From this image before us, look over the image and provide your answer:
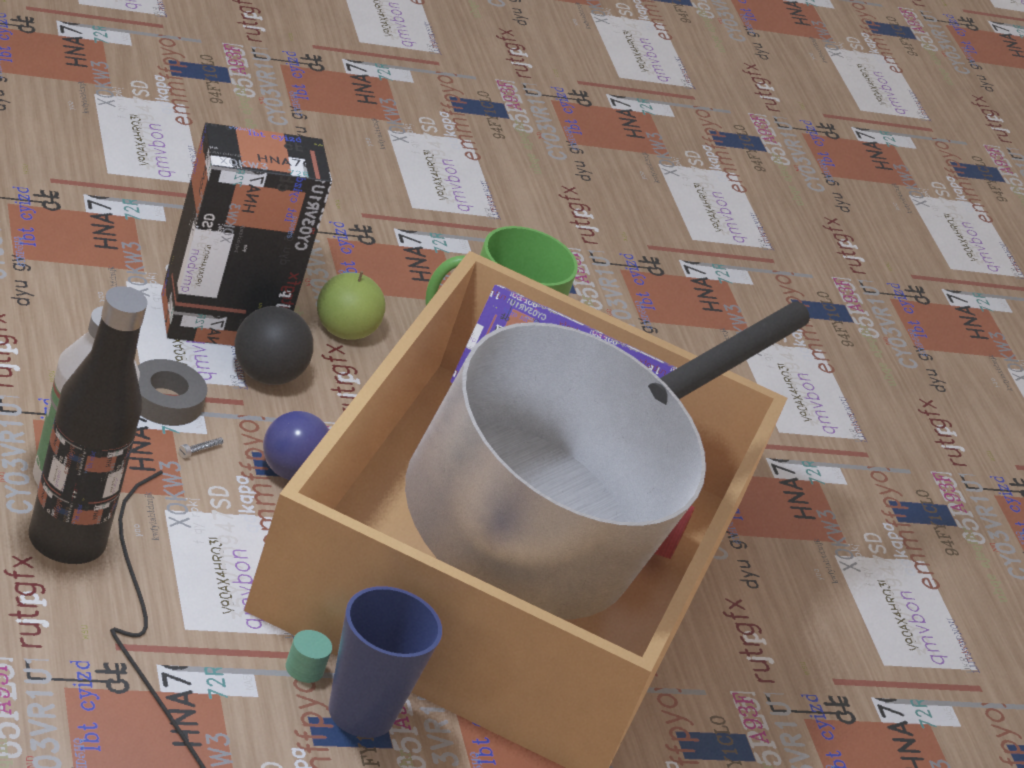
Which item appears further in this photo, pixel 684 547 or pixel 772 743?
pixel 684 547

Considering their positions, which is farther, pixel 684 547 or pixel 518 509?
pixel 684 547

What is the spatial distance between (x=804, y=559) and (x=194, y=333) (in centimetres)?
55.7

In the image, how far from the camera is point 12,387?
2047 mm

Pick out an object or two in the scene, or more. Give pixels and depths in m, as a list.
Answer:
- pot (571, 453): 2.017 m

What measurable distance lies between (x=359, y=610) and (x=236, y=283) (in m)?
0.403

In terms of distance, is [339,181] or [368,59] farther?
[368,59]

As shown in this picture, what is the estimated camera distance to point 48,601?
6.131ft

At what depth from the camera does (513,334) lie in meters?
1.924

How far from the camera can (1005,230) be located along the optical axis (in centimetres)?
272.6

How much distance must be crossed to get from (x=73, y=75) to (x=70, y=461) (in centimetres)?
69.1

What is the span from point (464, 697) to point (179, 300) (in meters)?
0.460

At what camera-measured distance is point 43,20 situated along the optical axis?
2497 mm

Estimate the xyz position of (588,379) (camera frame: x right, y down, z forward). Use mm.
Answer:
(60, -4, 1974)

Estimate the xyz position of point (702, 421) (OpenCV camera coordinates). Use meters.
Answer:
(0.163, 0.032, 2.167)

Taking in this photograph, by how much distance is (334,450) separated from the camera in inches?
75.77

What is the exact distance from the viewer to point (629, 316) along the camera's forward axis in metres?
2.386

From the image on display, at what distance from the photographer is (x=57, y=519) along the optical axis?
1882 millimetres
